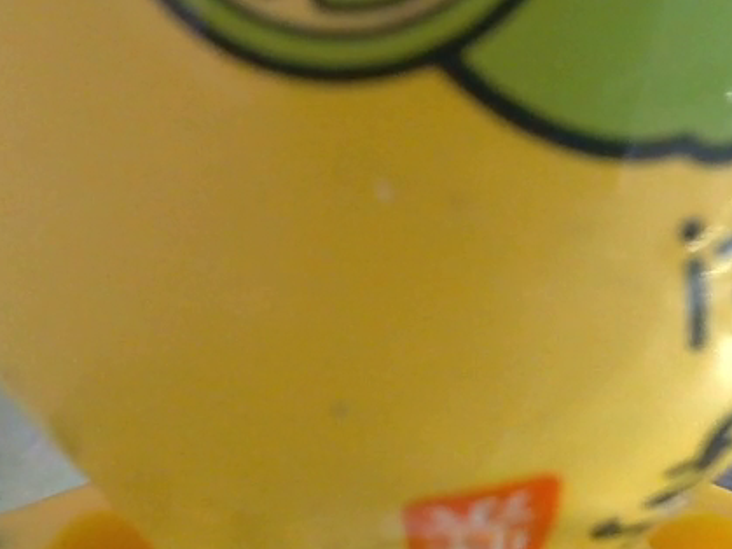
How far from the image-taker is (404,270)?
0.042 metres

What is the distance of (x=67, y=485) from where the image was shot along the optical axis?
0.947 ft

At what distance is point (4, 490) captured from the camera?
28.1 cm

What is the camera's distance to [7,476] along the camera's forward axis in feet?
0.931

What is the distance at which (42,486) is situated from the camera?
11.25 inches
